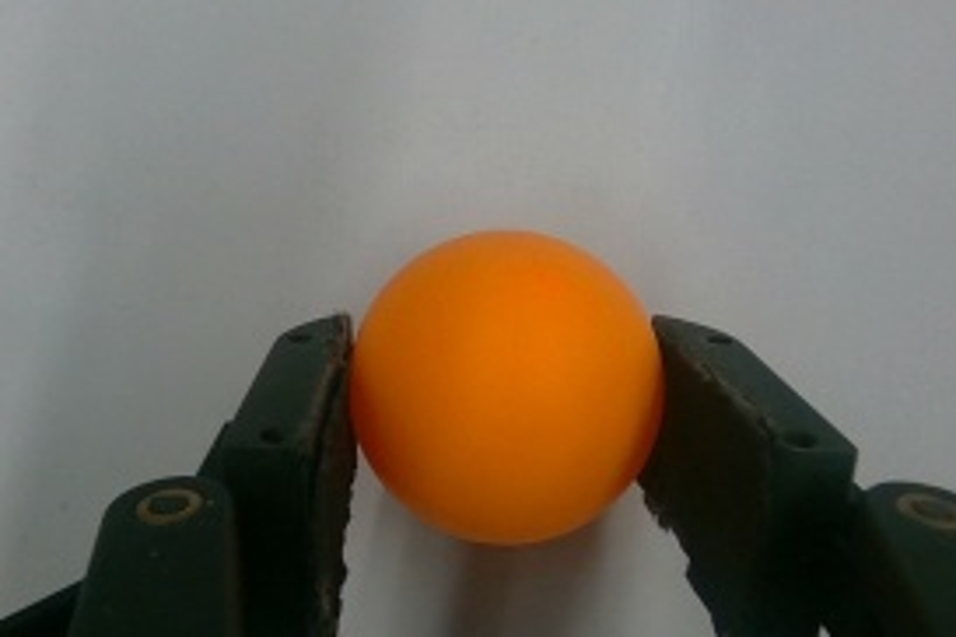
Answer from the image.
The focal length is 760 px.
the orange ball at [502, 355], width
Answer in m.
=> I'd estimate 0.03 m.
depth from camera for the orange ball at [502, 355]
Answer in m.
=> The camera is 0.08 m from the orange ball at [502, 355].
